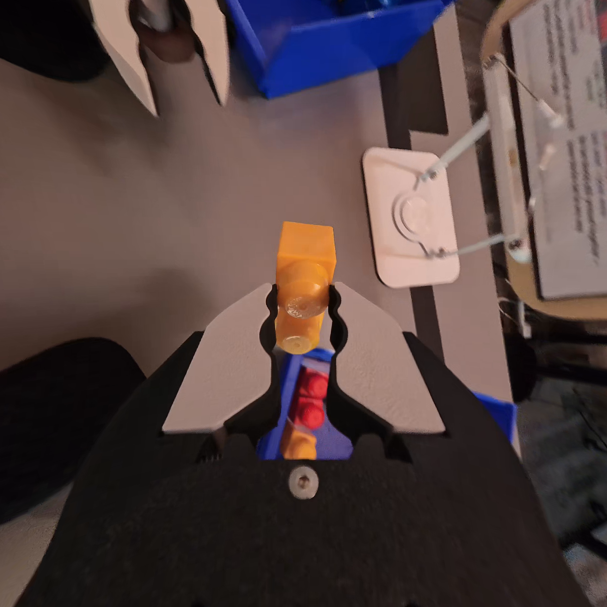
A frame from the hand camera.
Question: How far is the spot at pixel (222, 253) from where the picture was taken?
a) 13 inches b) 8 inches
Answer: a

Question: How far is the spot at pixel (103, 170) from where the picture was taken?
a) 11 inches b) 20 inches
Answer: a

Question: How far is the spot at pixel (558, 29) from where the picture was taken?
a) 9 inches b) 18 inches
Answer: a

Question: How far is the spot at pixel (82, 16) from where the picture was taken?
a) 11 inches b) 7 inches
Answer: a

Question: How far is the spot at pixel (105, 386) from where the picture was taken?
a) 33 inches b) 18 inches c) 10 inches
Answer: c

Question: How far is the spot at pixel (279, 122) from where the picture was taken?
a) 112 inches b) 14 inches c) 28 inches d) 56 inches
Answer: b

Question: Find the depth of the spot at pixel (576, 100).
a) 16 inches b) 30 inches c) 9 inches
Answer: c

